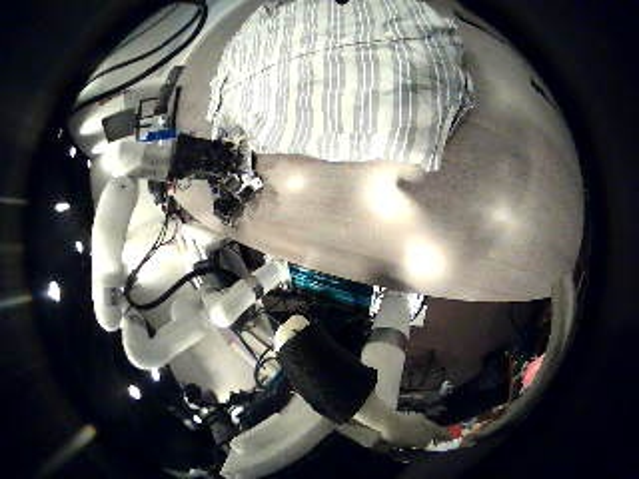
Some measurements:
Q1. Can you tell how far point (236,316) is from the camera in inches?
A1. roughly 15.7 inches

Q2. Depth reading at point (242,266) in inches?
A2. roughly 55.4 inches

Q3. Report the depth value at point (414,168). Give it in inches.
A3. roughly 7.5 inches

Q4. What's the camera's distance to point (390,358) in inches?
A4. roughly 8.5 inches

